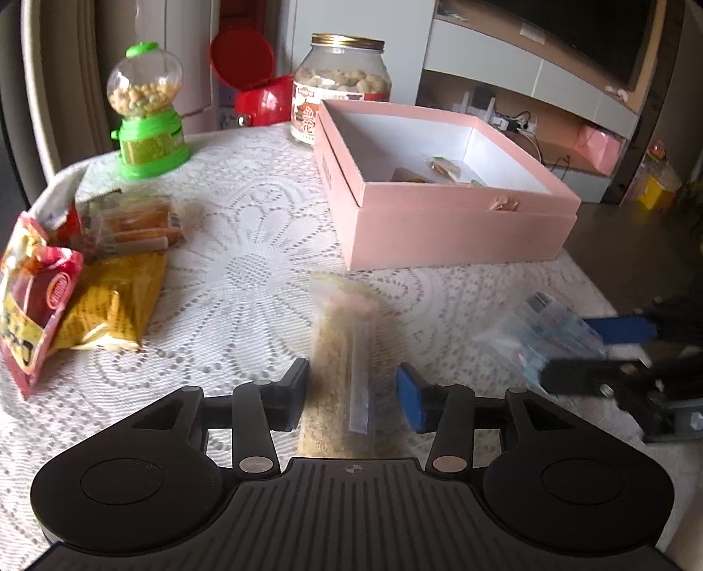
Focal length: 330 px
[request] Tell me which of the yellow bag @ (110, 303) and the green plastic candy dispenser @ (147, 110) is more distant from the lens. Answer in JSON.
[reply] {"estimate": "green plastic candy dispenser"}
[request] Along the viewing direction, how far away is the spot at pixel (611, 269), in cm? Round it. Answer in JSON.
[reply] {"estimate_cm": 130}
[request] Guess how far the spot at pixel (416, 318) is from the lens. [cm] Round it. Answer in JSON.
[reply] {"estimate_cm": 20}
[request] Which sits closer to the camera, the red lidded container @ (253, 83) or the spot at pixel (631, 288), in this frame? Answer in JSON.
[reply] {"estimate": "red lidded container @ (253, 83)"}
